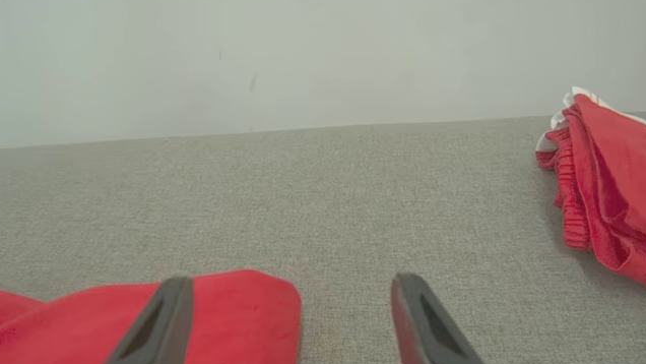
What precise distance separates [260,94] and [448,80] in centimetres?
21.7

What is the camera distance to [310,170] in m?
0.377

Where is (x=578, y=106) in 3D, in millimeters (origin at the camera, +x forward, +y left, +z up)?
(325, -158, 46)

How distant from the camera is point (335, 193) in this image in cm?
34.0

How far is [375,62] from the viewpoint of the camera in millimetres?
597

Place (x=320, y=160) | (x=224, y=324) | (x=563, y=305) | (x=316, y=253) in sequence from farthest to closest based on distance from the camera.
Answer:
(x=320, y=160) → (x=316, y=253) → (x=563, y=305) → (x=224, y=324)

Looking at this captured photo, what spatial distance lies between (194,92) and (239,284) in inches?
17.36

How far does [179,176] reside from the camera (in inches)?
15.10

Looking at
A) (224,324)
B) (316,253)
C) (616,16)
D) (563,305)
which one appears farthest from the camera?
(616,16)

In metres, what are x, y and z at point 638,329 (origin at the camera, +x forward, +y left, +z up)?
(0.222, -0.144, -0.067)

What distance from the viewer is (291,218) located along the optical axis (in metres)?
0.314

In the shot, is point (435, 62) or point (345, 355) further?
point (435, 62)

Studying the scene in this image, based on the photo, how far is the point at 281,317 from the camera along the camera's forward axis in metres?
0.212

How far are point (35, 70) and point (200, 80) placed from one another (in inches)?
7.92

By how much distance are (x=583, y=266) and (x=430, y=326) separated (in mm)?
204

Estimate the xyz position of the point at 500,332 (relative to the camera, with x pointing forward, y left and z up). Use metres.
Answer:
(0.225, -0.082, -0.069)

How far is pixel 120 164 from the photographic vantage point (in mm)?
417

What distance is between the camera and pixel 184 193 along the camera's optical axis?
1.166 feet

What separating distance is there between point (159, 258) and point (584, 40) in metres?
0.509

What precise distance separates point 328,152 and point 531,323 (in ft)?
0.722

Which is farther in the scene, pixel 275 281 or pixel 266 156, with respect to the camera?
pixel 266 156

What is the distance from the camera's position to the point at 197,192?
0.354 meters

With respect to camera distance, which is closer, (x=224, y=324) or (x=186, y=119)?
(x=224, y=324)
